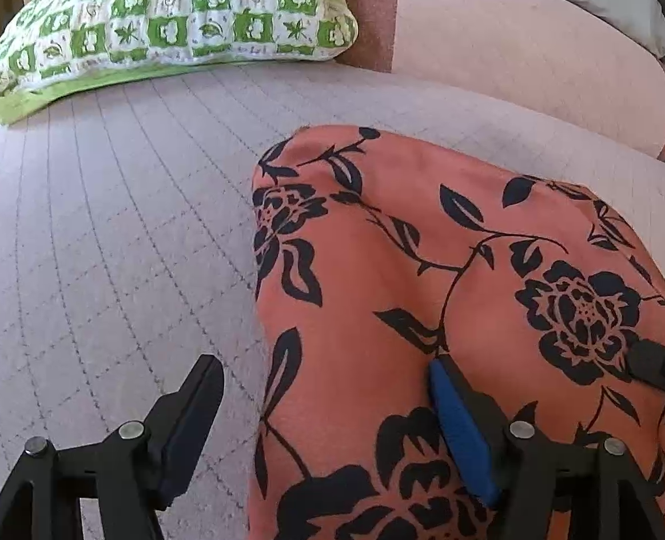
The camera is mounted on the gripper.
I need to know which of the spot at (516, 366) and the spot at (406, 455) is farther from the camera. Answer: The spot at (516, 366), it's more distant.
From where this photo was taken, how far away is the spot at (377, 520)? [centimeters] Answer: It's about 8 cm away.
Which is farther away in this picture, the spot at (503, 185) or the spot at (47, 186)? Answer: The spot at (47, 186) is farther.
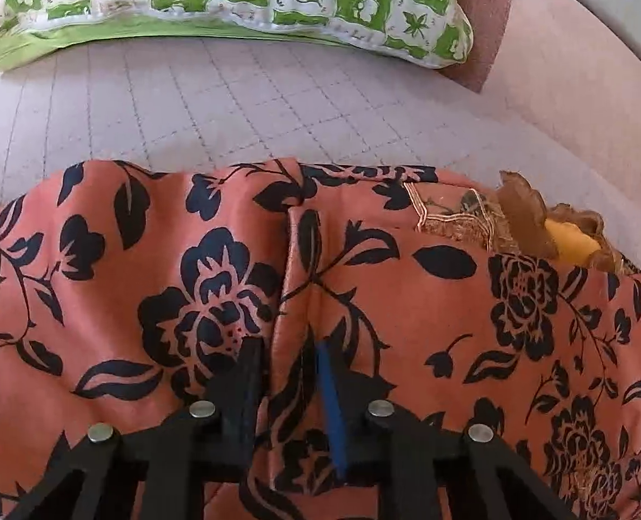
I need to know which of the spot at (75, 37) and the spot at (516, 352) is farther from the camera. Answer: The spot at (75, 37), it's more distant.
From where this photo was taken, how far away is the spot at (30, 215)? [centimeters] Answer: It's about 12 cm away.
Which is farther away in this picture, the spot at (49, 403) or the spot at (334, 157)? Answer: The spot at (334, 157) is farther.
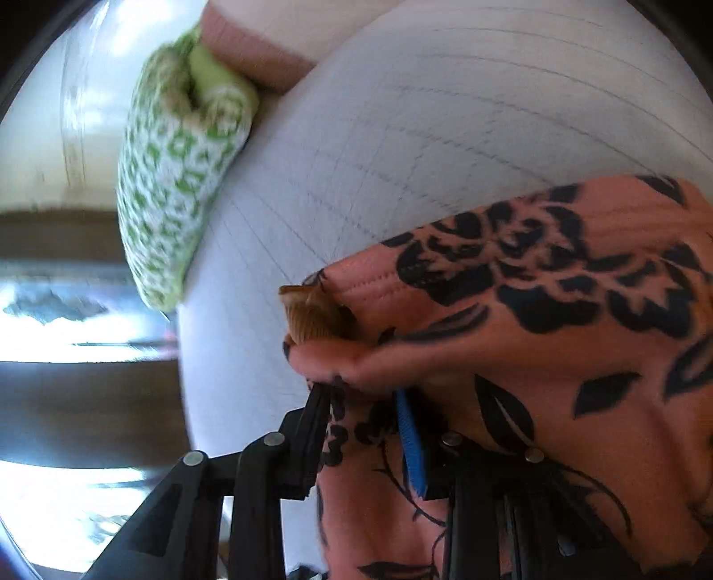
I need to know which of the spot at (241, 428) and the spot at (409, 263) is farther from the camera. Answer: The spot at (241, 428), it's more distant.
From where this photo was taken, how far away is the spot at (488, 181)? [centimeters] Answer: It's about 9 cm away.
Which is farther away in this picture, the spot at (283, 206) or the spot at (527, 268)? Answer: The spot at (283, 206) is farther.
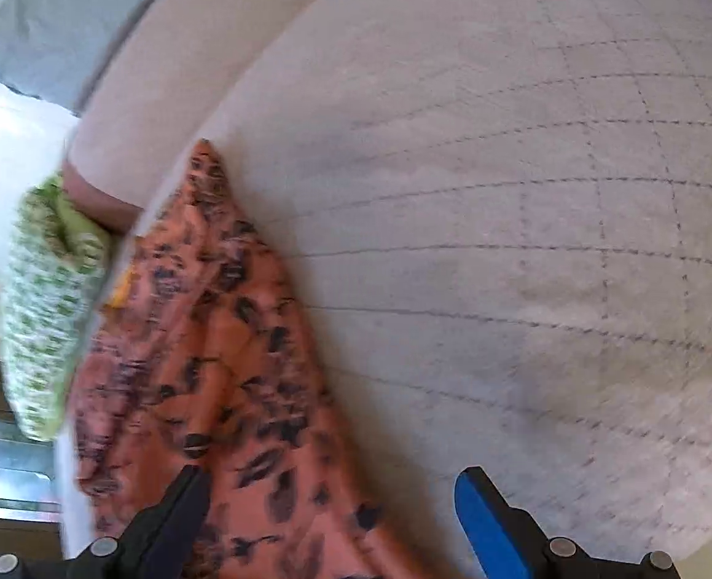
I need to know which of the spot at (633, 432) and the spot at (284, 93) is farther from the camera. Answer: The spot at (284, 93), it's more distant.
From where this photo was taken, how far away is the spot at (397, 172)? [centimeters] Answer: It's about 23 cm away.
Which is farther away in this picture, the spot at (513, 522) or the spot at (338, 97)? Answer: The spot at (338, 97) is farther.
